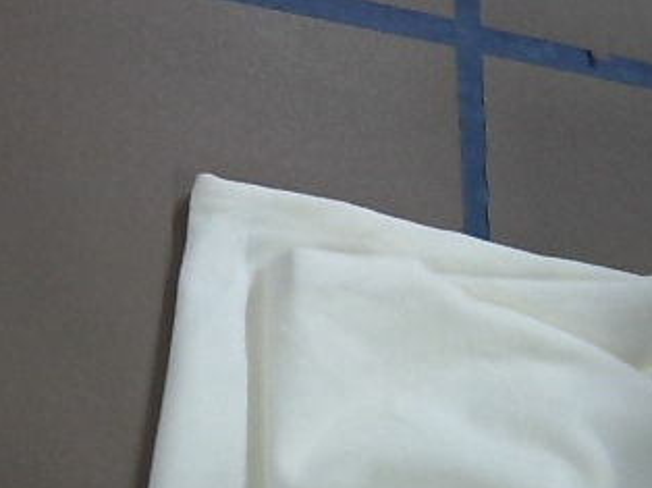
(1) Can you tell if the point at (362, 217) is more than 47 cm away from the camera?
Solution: No
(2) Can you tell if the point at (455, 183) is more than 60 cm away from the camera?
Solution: No
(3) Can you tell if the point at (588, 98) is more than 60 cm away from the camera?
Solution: No
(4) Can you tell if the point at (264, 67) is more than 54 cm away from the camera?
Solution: No
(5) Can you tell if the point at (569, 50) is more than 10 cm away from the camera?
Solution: Yes
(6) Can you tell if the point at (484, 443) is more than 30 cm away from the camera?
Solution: No
